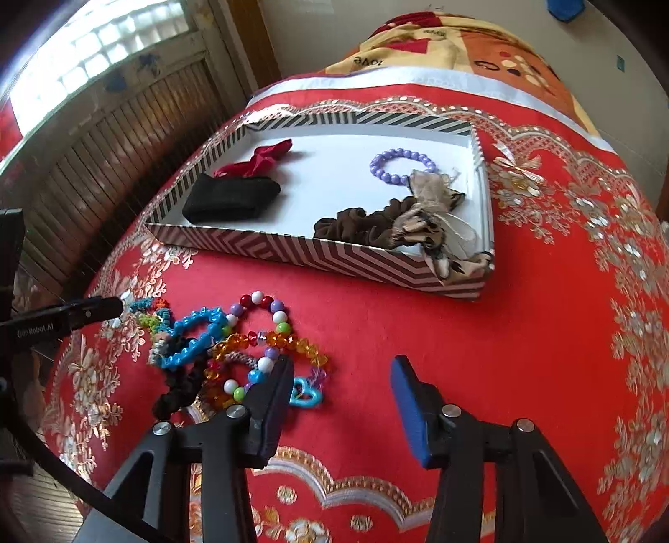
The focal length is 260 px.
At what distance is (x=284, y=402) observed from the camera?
0.096 meters

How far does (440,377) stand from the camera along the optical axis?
13.3 cm

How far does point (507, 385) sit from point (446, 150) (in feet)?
0.837

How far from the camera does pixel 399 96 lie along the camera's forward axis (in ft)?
0.902

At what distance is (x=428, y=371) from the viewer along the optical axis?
0.136 meters

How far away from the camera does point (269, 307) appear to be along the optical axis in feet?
0.575

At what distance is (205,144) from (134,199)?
0.645 ft

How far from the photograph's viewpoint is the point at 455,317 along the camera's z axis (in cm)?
15.0

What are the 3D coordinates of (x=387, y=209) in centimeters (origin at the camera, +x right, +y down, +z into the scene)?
(3.8, -6.4, 18.0)

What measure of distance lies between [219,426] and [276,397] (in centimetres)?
2.5

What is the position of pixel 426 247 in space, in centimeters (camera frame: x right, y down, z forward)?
(4.5, -2.5, 12.3)

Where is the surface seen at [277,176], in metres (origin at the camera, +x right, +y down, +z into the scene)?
(-0.068, -0.137, 0.266)

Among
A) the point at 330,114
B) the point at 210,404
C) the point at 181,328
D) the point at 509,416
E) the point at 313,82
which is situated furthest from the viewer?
the point at 313,82

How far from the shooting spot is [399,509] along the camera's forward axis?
9.9 centimetres

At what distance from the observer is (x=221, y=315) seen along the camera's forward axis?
0.532ft

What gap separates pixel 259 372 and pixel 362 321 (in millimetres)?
70

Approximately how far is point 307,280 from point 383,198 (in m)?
0.103

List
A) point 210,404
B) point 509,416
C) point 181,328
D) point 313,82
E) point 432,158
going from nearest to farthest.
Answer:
1. point 509,416
2. point 210,404
3. point 181,328
4. point 432,158
5. point 313,82

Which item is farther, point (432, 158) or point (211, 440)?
point (432, 158)

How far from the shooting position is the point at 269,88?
14.69 inches

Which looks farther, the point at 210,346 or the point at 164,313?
the point at 164,313

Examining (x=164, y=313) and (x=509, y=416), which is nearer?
(x=509, y=416)

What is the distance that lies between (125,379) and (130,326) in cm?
5.6
